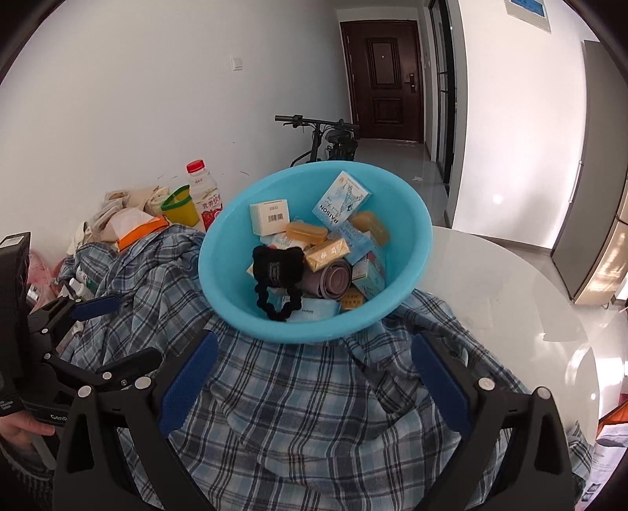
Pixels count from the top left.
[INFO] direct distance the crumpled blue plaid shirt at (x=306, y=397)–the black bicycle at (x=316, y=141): 1338 mm
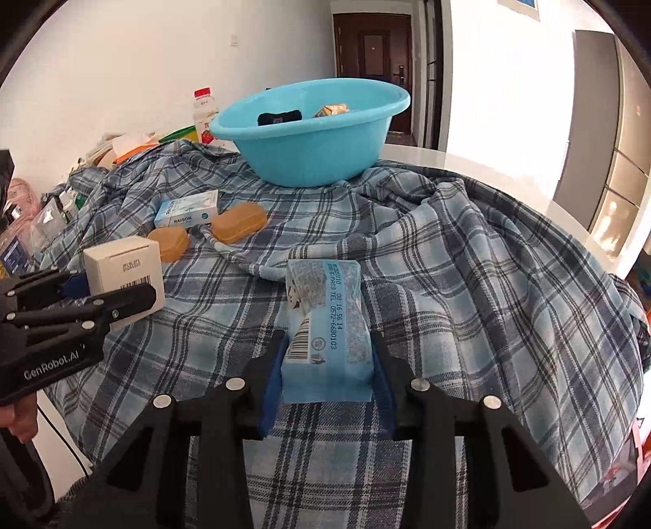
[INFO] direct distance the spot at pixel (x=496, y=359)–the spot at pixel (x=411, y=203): 199 mm
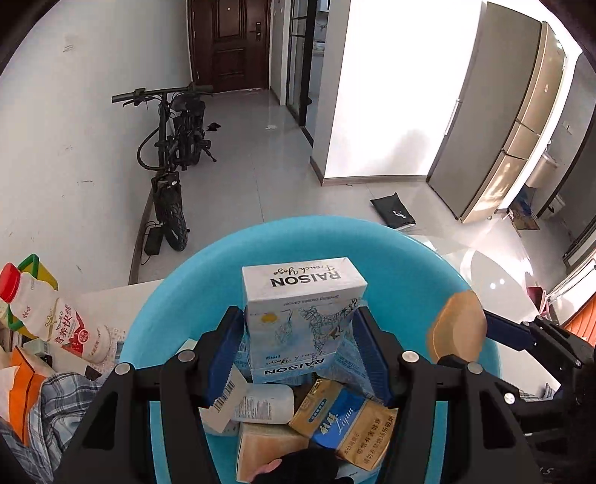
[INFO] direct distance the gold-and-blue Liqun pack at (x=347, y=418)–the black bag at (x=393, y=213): 1442 mm
